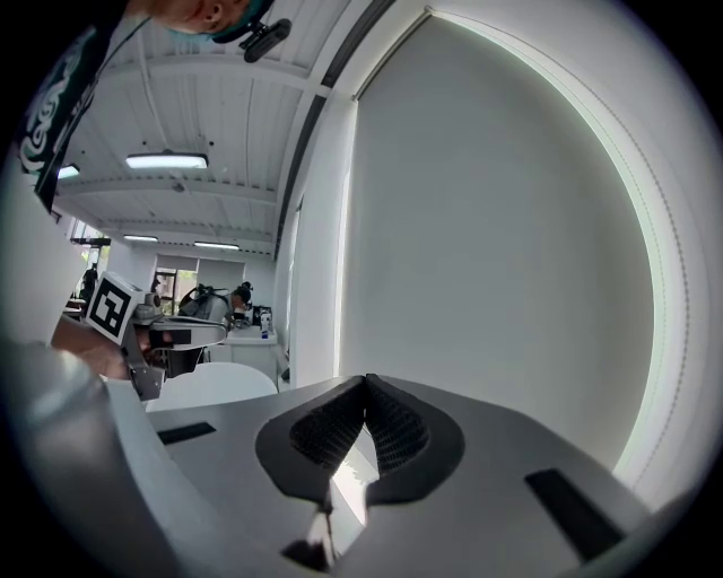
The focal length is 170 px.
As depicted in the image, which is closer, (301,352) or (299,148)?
(301,352)

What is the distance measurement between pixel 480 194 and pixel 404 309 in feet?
0.948

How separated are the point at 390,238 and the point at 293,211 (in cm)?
254.2

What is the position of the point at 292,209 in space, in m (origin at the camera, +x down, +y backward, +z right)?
(-1.300, -2.504, -1.164)

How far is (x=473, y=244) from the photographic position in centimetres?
26.4

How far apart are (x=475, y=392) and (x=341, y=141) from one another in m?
1.223

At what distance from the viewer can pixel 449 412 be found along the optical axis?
0.061 m

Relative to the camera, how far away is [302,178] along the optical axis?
182.9 cm

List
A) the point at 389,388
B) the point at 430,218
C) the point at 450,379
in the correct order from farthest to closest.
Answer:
the point at 430,218 > the point at 450,379 > the point at 389,388

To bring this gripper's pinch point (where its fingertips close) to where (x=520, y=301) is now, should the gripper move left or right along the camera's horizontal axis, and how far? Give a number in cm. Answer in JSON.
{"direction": "right", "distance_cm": 22.9}

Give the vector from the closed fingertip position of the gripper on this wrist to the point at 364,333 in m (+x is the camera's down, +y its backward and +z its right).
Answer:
(0.090, -0.443, 0.007)

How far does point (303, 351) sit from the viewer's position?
2.091 ft

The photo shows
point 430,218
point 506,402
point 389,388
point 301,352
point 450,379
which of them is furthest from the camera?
point 301,352

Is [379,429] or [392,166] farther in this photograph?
[392,166]

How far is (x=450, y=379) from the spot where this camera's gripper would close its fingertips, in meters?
0.266

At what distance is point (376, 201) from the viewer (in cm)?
55.0

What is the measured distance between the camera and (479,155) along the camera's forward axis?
24.1 centimetres

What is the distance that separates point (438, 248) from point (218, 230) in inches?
197.72

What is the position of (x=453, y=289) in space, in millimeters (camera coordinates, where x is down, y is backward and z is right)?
(0, -296, 165)

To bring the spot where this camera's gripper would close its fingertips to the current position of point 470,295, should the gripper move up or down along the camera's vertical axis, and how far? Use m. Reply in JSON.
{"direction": "up", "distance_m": 0.044}

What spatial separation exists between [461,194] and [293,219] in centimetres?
268.0

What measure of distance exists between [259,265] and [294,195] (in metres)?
3.336

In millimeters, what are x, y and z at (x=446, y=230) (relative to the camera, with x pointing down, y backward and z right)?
(-118, -314, 165)

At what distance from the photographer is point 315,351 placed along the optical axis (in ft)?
2.171

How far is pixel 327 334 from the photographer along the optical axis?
0.693 metres

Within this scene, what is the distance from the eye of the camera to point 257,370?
1053mm

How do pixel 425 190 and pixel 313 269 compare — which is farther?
pixel 313 269
